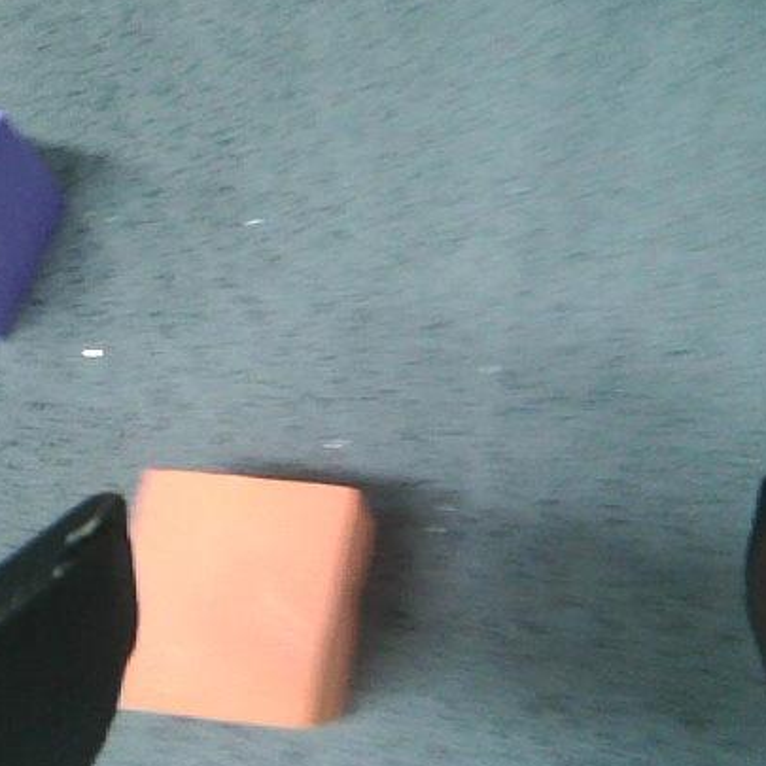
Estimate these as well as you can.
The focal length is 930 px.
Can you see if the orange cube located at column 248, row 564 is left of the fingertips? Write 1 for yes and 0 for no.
1

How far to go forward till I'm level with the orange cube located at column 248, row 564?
roughly 0.110 meters

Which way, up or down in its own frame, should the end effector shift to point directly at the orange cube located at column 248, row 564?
down

